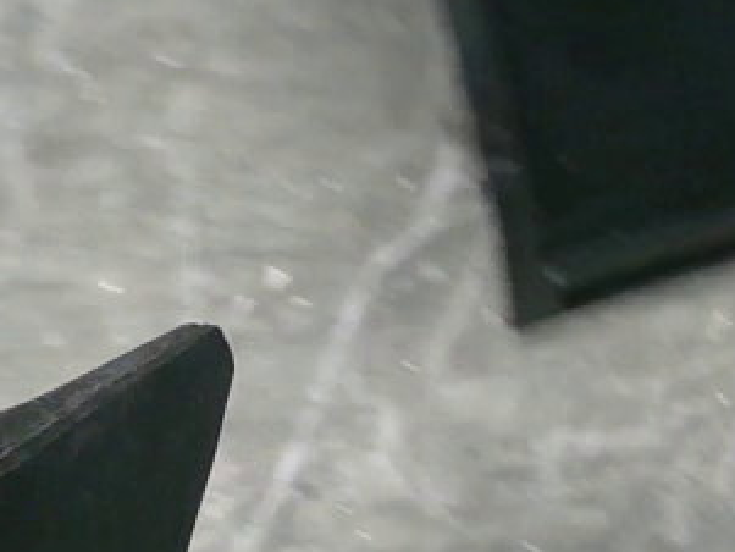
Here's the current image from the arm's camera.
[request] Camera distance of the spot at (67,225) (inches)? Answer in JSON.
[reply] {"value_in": 12}
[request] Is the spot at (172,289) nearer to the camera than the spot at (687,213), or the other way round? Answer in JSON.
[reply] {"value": "spot at (687,213)"}
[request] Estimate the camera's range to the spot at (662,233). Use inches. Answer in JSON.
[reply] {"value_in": 10}
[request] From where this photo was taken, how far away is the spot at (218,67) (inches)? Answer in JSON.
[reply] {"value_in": 12}
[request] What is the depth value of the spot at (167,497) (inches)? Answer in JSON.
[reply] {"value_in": 5}
